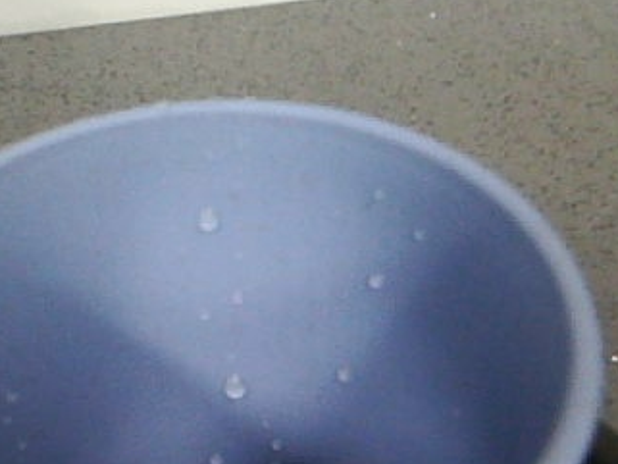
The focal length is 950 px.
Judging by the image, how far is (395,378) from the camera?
133 mm

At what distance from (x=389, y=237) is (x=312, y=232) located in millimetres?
12

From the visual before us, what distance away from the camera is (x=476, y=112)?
1.151 feet

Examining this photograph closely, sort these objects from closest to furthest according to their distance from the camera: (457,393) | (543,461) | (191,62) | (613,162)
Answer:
1. (543,461)
2. (457,393)
3. (613,162)
4. (191,62)

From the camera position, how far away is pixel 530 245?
10.3 centimetres

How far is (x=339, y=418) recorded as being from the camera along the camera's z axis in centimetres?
14.3

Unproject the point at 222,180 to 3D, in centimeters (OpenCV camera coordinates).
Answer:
(-1.2, -0.7, 13.2)

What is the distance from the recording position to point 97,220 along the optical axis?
5.12 inches

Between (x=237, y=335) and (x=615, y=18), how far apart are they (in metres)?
0.314

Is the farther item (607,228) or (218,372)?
(607,228)

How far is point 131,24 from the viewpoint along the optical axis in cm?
39.8

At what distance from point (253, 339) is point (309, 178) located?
1.14 inches

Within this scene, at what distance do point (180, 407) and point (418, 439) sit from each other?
3.8 centimetres

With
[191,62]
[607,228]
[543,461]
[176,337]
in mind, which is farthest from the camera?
[191,62]

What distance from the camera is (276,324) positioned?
0.140 meters

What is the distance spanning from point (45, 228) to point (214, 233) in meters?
0.024

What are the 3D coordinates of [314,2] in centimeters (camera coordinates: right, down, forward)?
(0.2, -10.0, 41.7)

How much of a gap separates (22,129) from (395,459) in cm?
23.7

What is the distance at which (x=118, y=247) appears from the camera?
13.3 cm

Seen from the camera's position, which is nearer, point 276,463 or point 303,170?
point 303,170

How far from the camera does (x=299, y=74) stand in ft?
1.205

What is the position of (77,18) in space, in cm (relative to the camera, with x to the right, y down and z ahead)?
(-9.8, -9.1, 39.3)

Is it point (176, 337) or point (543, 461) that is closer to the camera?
point (543, 461)
